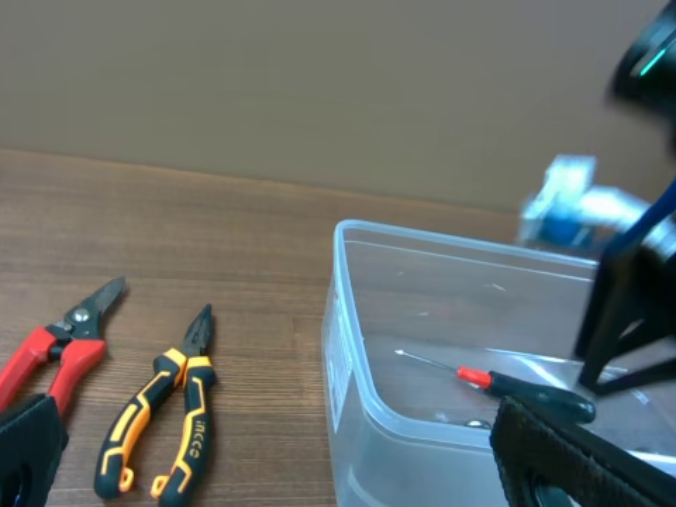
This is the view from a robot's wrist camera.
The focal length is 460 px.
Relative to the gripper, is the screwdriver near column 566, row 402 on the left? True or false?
false
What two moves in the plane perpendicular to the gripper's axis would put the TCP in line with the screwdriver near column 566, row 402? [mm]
213 right, then 174 down
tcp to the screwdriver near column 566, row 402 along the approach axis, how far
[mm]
184
